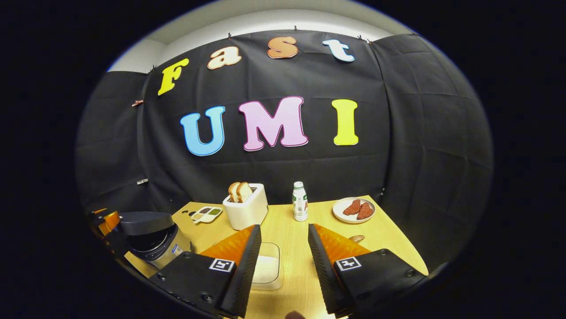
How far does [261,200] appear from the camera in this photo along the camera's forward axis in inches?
24.54

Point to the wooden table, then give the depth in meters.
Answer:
(287, 230), 0.521 meters

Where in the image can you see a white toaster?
(245, 206)

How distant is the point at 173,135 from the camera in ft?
2.332

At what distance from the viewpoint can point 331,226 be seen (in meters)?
0.506

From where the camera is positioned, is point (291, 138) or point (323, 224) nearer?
point (323, 224)

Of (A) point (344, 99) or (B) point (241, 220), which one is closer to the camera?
(B) point (241, 220)

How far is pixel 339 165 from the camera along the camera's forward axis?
797 millimetres

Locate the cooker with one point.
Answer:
(148,241)

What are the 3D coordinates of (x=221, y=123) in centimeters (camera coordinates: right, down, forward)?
(-35.1, -25.0, 72.7)

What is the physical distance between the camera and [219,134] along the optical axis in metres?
0.738

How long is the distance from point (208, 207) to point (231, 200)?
310 millimetres

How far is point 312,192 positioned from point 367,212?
0.379 m

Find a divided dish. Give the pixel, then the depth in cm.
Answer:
(206, 214), 62.8 cm

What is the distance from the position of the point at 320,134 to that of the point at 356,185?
17.50 inches

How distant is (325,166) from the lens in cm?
79.7

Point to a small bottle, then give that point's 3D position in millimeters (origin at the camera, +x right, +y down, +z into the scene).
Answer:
(300, 201), at (65, 176, 549)

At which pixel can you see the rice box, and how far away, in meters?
(267, 268), 0.312 meters

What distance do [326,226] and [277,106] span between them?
0.704 metres

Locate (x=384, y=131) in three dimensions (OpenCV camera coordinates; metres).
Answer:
(0.670, -0.235, 0.761)

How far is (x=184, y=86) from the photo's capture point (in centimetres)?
64.8

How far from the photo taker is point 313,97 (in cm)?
71.8
